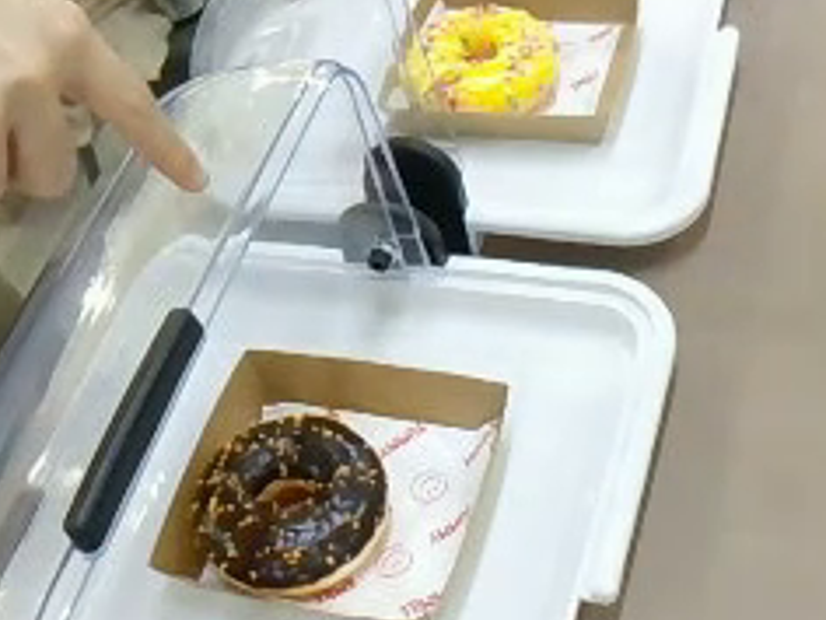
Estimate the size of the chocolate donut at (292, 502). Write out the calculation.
Actual span ≈ 9.0 cm
Edges: (197, 504), (386, 504)
Apparent span = 386 - 197 = 189 px
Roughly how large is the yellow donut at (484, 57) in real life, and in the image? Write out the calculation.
Actual span ≈ 8.8 cm
Edges: (407, 61), (554, 61)
Apparent span = 554 - 407 = 147 px
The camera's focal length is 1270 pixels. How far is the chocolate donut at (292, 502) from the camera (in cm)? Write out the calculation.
Depth = focal length * actual span / apparent span = 1270 * 9.0 / 189 = 60.5 cm
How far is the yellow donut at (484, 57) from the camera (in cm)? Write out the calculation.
Depth = focal length * actual span / apparent span = 1270 * 8.8 / 147 = 76.0 cm
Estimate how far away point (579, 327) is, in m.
0.633
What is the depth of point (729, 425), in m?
0.600
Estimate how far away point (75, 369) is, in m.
0.443
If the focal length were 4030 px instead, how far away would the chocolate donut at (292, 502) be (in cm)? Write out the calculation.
Depth = focal length * actual span / apparent span = 4030 * 9.0 / 189 = 191.9 cm
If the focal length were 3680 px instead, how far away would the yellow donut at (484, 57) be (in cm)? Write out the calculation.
Depth = focal length * actual span / apparent span = 3680 * 8.8 / 147 = 220.3 cm
